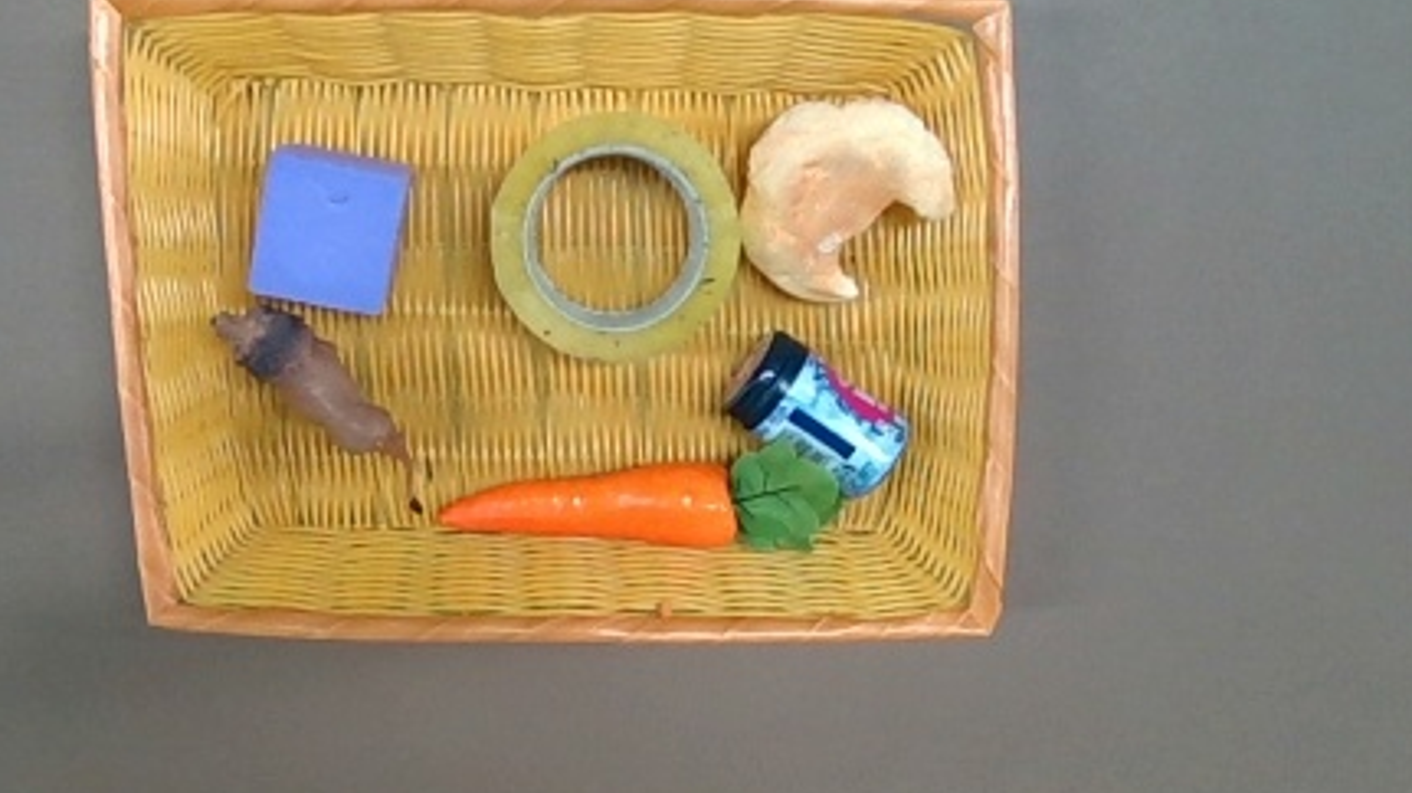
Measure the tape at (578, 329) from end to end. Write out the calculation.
Physical size ≈ 10.9 cm
Opposite edges: (615, 113), (615, 358)
Apparent size = 358 - 113 = 245 px
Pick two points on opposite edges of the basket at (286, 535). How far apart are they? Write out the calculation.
Physical size ≈ 39.6 cm
Opposite edges: (113, 314), (1017, 314)
Apparent size = 1017 - 113 = 904 px
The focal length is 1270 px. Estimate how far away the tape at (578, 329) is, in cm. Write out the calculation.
Depth = focal length * physical size / apparent size = 1270 * 10.9 / 245 = 56.5 cm
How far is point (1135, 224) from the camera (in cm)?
61.3
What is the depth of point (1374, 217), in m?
0.612
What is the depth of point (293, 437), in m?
0.621
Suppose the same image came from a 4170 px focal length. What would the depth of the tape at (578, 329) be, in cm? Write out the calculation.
Depth = focal length * physical size / apparent size = 4170 * 10.9 / 245 = 185.5 cm
